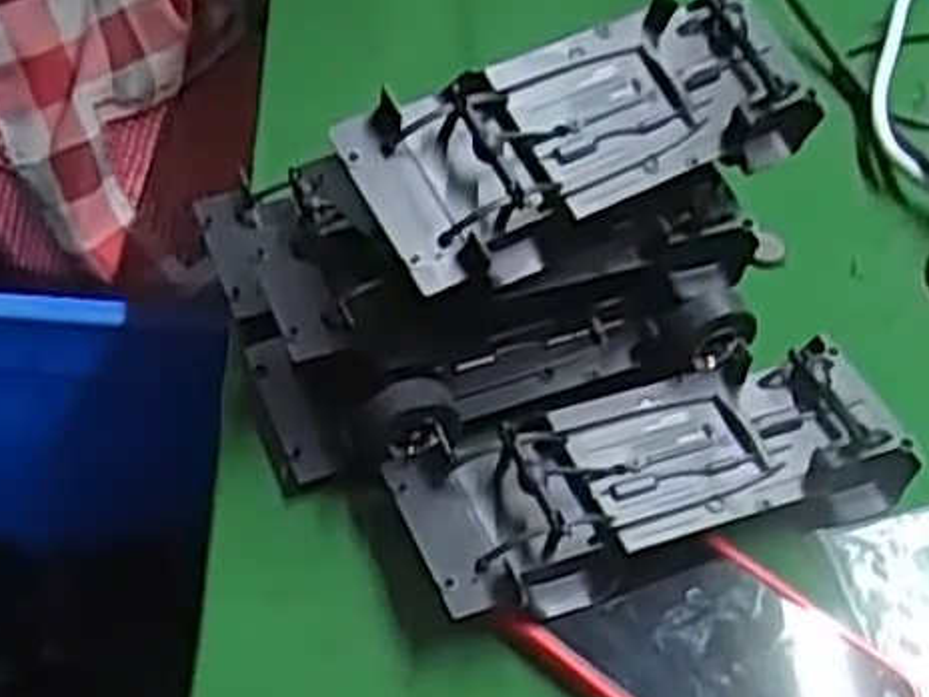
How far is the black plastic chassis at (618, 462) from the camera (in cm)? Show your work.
Endpoints: (415, 547), (892, 413)
Actual size ~ 18.5 cm
Size in pixels = sqrt((892 - 415)**2 + (547 - 413)**2) = 495 px
Focal length ~ 1250 px
Distance = focal length * actual size / size in pixels = 1250 * 18.5 / 495 = 46.7 cm
